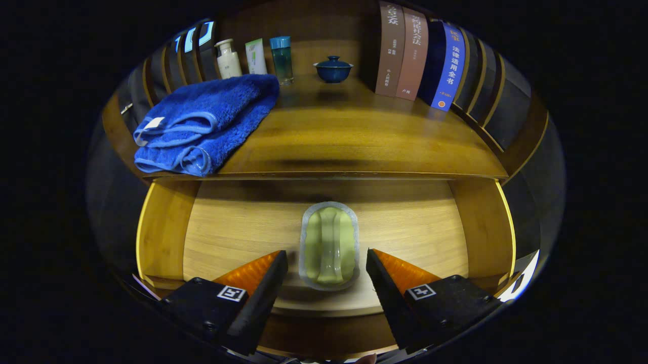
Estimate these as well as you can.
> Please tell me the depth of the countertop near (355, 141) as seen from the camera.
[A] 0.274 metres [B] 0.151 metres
B
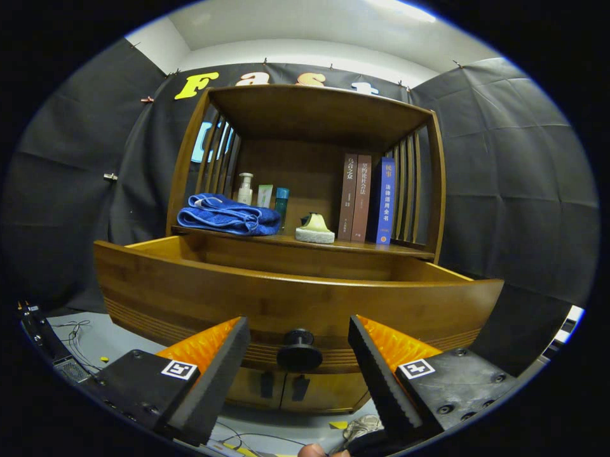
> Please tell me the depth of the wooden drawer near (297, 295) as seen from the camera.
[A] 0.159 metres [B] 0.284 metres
A
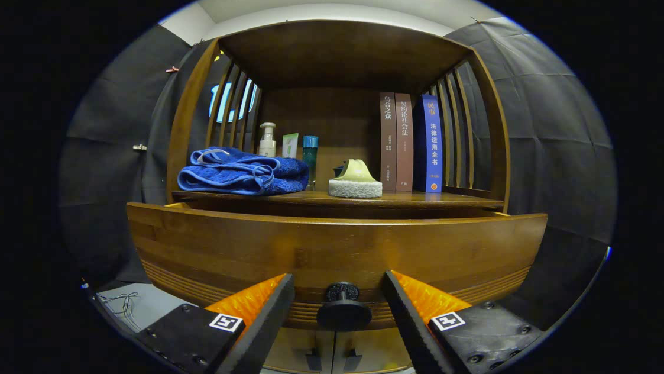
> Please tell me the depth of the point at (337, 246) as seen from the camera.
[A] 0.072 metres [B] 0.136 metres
B
